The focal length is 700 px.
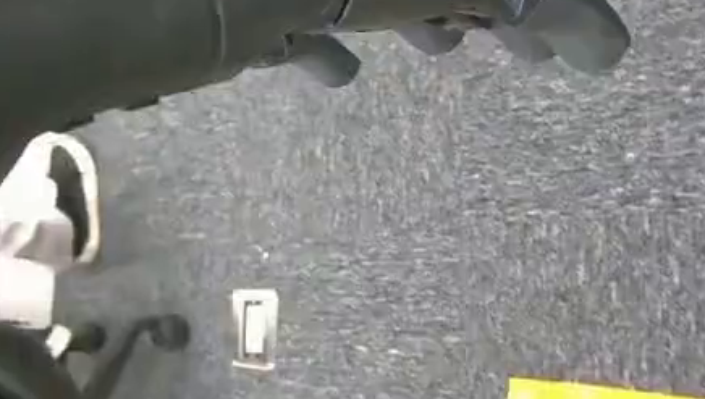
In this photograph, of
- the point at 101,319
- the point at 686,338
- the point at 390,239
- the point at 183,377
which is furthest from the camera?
the point at 101,319

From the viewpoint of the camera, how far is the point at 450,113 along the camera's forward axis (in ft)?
2.659

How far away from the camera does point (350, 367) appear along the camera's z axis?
0.903 metres

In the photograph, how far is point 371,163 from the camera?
90.8 cm

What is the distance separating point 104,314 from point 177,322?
31.9 cm

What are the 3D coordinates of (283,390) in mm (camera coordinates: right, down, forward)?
(-97, 278, 1013)

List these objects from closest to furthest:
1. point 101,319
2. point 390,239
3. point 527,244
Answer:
point 527,244
point 390,239
point 101,319

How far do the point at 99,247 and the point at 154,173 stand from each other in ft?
0.894

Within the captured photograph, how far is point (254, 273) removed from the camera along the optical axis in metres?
1.091

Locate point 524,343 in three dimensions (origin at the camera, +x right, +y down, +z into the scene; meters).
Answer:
(0.179, 0.149, 0.694)

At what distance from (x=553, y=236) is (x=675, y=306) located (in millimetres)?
146

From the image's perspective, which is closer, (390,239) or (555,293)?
(555,293)

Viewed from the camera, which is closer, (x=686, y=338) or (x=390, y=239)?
(x=686, y=338)

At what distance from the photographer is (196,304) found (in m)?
1.221

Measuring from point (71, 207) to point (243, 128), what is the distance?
59.9 cm

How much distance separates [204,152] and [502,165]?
64.9 cm

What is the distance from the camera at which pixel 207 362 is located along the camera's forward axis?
1.176 m

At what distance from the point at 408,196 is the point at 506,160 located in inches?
6.01

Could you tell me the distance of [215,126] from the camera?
121.8 cm

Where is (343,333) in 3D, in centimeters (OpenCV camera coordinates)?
(-1.0, 17.9, 92.0)

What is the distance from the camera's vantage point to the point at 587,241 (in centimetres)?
64.9

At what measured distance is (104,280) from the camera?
59.14 inches

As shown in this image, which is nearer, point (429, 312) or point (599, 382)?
point (599, 382)
